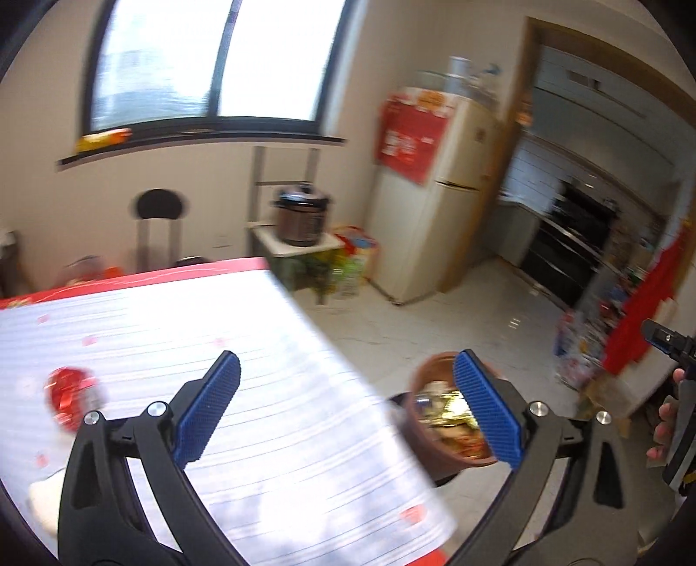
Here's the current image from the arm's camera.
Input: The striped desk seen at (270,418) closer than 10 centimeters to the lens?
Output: nope
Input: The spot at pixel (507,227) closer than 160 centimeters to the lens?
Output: nope
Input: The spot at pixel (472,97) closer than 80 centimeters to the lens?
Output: nope
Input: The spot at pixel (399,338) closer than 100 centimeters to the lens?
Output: nope
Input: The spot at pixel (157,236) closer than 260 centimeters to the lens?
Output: yep
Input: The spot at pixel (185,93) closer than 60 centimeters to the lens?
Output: nope
